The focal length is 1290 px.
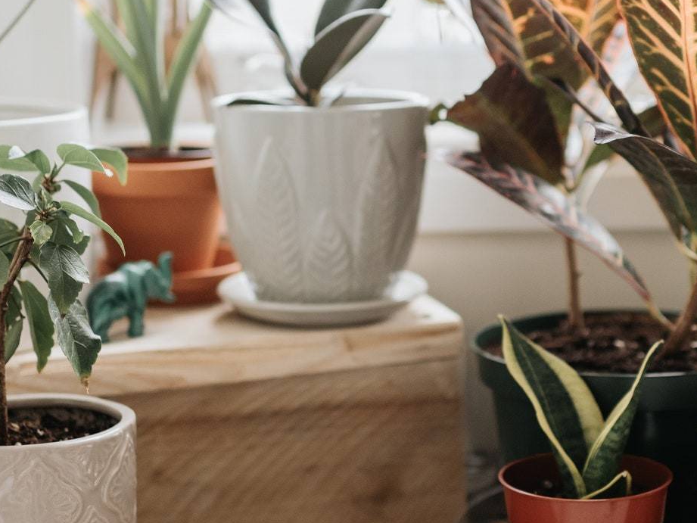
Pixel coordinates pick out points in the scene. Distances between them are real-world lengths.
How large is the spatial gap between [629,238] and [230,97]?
1.39ft

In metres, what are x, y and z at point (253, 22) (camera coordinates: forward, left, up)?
(0.97, 0.07, 0.18)

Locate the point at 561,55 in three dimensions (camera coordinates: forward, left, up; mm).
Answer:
(901, -150, 145)

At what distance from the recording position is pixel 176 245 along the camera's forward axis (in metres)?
1.13

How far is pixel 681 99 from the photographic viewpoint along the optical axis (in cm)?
84

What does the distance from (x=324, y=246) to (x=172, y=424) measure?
17 cm

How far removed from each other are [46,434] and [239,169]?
0.85 feet

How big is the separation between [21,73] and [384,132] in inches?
14.6

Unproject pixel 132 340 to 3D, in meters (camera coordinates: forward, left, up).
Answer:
(0.98, 0.16, -0.06)

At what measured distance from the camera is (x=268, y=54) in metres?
1.31

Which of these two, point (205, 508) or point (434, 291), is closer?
point (205, 508)

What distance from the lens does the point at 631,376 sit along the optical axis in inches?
34.7

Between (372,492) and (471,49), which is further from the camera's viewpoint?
(471,49)

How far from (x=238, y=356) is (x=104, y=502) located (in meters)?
0.19

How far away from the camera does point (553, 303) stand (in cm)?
122

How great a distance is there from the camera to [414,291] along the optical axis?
105 cm

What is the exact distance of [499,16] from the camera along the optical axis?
0.87m

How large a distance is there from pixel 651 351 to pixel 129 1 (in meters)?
0.56

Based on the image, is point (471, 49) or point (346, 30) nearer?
point (346, 30)

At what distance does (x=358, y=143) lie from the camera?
953 millimetres

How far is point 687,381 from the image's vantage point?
2.88 ft
